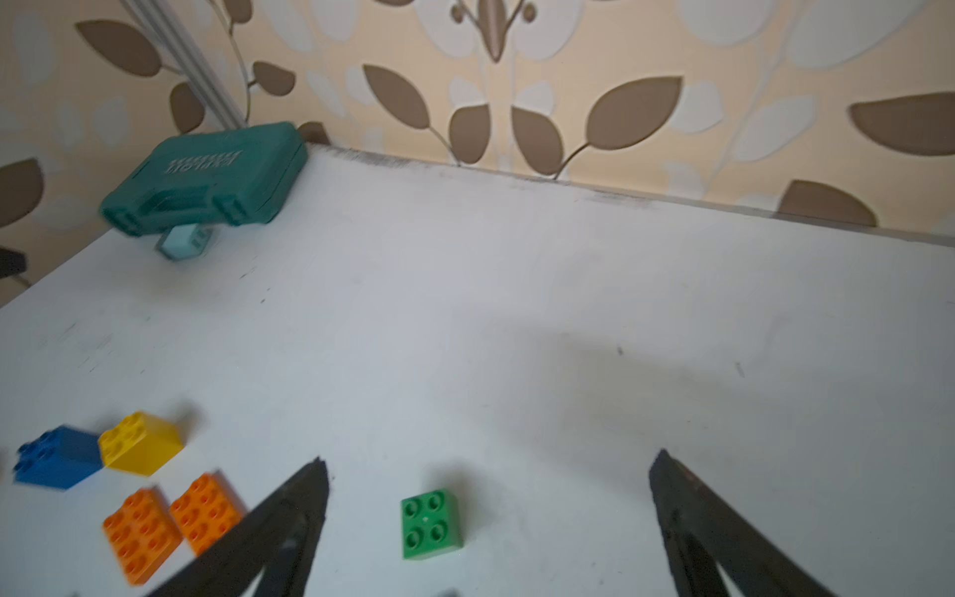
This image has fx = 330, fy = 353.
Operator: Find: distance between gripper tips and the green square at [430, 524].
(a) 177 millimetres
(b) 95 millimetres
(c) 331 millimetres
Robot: a
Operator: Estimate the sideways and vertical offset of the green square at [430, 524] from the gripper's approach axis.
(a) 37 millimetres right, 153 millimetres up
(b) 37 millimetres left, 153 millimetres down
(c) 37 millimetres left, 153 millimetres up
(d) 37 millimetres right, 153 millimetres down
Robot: b
